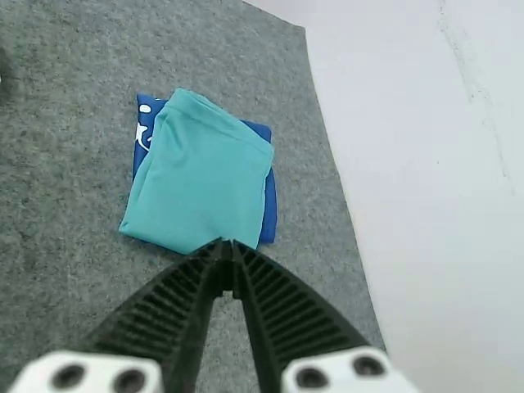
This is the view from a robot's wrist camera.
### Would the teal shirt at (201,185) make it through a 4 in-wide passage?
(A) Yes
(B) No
B

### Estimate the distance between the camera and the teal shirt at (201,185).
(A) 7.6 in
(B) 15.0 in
B

